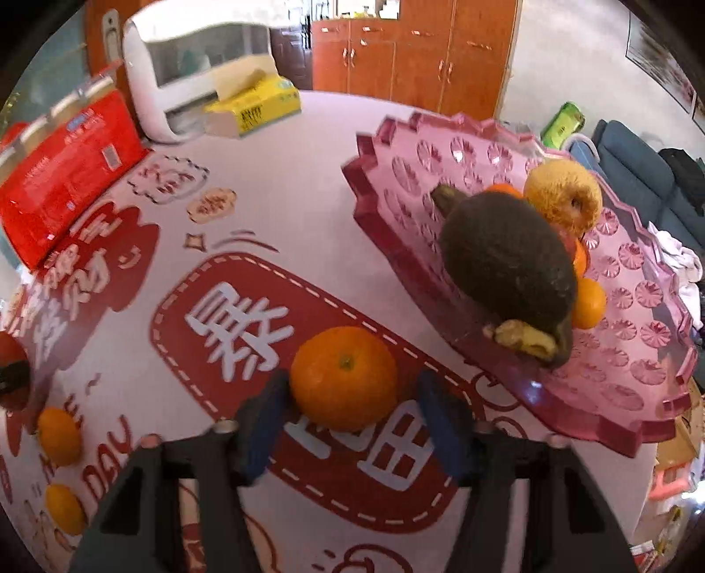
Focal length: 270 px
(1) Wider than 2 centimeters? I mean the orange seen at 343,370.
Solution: yep
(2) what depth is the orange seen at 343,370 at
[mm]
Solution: 97 millimeters
